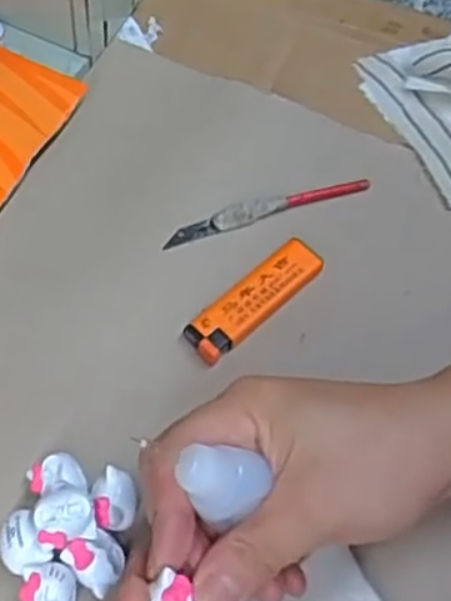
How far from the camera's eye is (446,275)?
444 millimetres

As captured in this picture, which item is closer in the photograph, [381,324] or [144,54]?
[381,324]

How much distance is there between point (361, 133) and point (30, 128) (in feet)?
0.652

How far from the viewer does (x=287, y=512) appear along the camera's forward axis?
11.33 inches

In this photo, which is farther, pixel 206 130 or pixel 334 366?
pixel 206 130

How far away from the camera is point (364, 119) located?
0.491 metres

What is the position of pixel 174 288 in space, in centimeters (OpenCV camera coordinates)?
(-2.8, -0.8, 42.4)

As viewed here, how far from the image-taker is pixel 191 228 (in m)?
0.438

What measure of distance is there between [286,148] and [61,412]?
205 millimetres

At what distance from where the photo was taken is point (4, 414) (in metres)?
0.388

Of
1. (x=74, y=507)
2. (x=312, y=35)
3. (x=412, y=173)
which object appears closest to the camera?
(x=74, y=507)

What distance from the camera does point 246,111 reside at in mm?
486

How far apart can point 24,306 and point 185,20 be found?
235mm

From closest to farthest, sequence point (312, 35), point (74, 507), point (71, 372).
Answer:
1. point (74, 507)
2. point (71, 372)
3. point (312, 35)

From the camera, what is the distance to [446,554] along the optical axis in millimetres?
383

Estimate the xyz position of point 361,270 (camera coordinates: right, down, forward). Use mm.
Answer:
(70, -18, 436)

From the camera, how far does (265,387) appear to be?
30.7 cm

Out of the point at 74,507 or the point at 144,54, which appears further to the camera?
the point at 144,54

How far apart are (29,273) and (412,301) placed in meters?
0.202

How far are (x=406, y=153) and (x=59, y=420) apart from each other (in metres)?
0.253

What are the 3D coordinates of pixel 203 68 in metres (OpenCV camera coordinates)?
(-0.014, -0.151, 0.500)

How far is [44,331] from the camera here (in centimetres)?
40.4

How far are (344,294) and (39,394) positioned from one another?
166 millimetres
